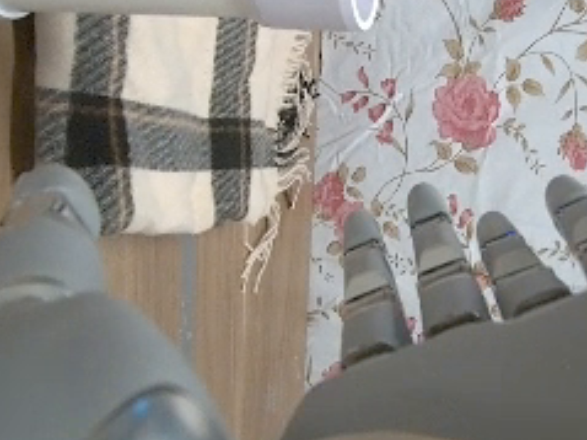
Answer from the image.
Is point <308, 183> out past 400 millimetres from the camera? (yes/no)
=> Yes.
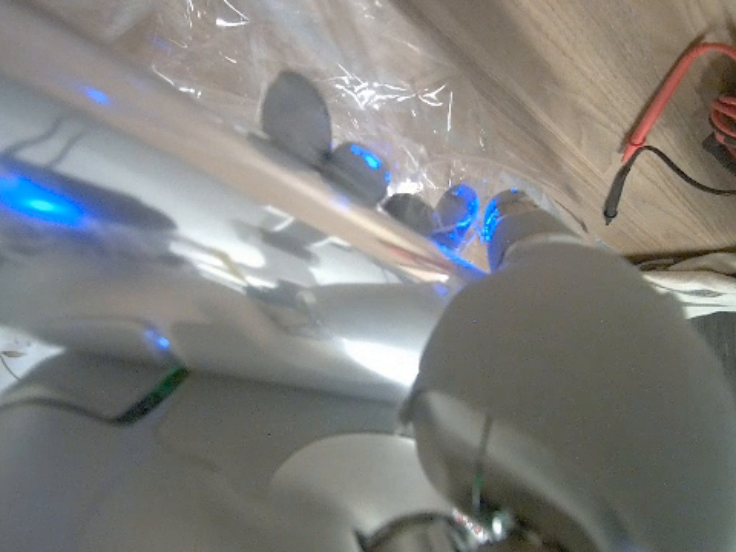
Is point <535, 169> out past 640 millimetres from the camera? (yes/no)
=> No.
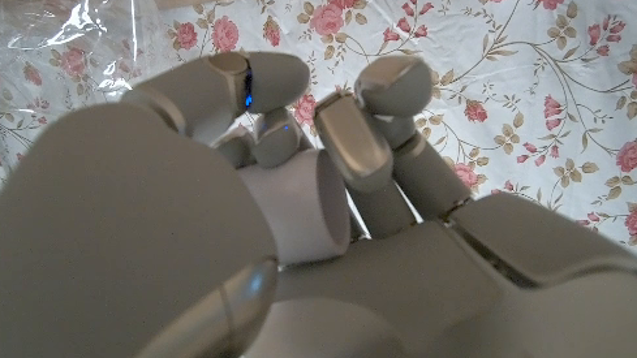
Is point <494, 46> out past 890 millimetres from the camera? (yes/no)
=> No.
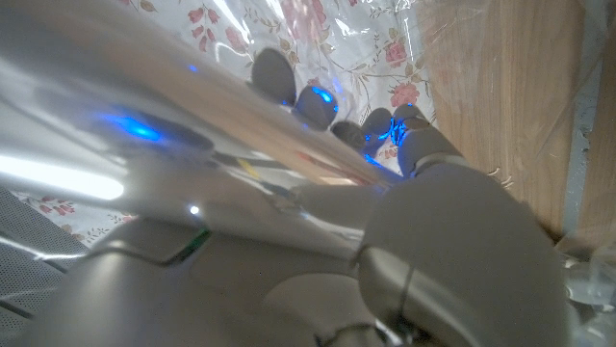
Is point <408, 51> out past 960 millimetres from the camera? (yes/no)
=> No.
